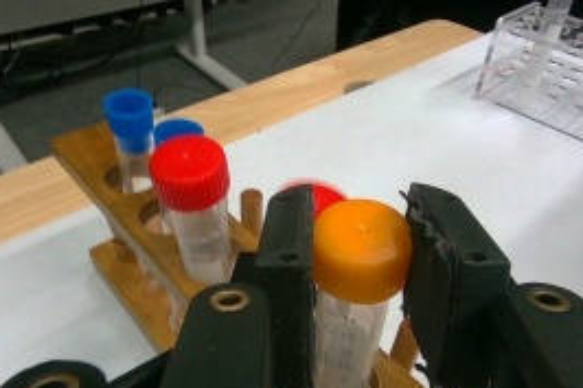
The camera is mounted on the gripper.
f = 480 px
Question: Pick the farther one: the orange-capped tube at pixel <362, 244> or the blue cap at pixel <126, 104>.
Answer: The blue cap

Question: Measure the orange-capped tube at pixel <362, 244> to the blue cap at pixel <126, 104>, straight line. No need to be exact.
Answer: Around 5 in

